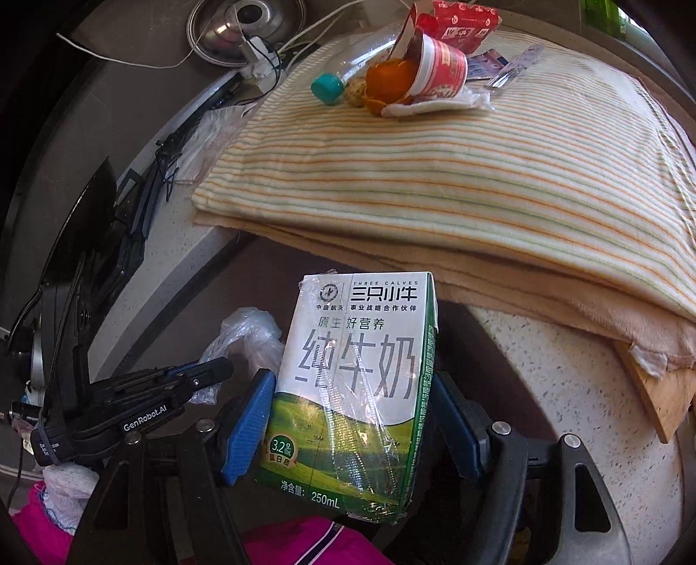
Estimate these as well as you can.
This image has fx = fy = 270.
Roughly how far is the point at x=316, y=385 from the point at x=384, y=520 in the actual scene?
60mm
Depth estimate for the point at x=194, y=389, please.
153mm
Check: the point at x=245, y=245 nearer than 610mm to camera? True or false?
true
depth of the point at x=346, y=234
195mm
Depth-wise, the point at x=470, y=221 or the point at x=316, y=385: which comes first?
the point at x=316, y=385
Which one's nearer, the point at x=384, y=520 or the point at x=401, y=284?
the point at x=384, y=520
